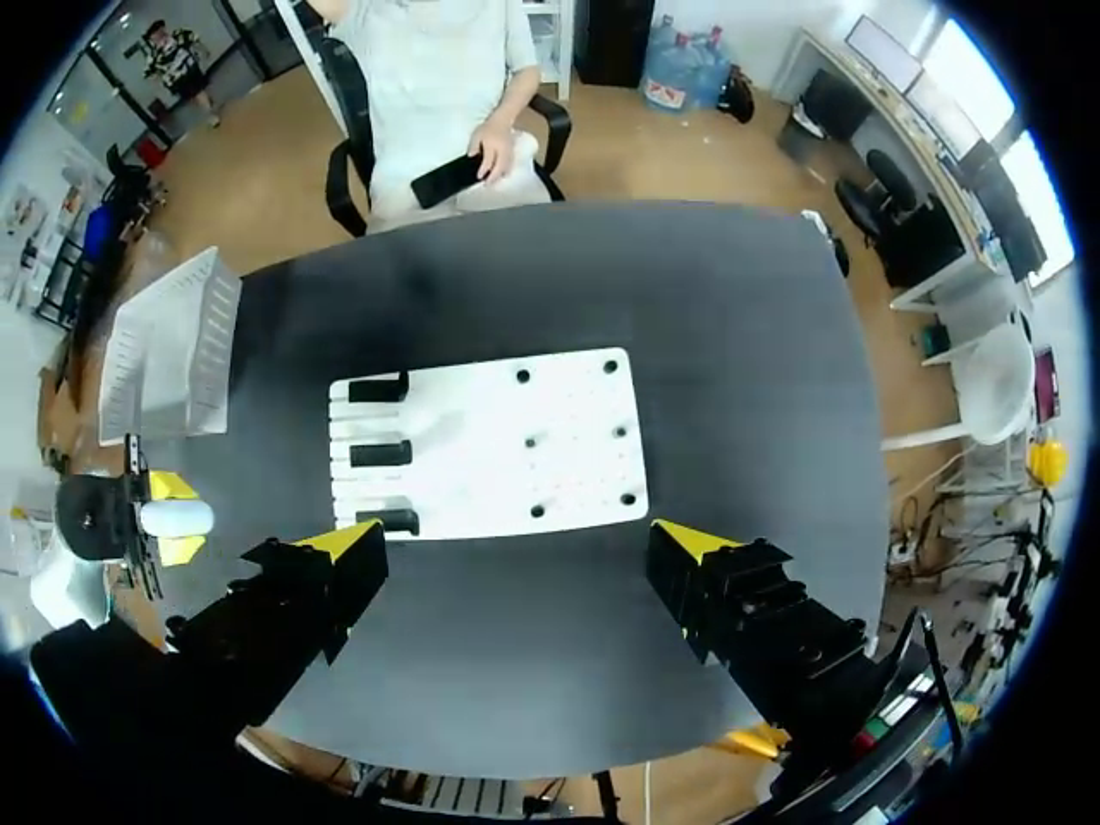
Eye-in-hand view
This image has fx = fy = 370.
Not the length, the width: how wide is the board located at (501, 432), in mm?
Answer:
~158 millimeters.
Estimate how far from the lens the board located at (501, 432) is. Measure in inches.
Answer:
~12.7 inches.
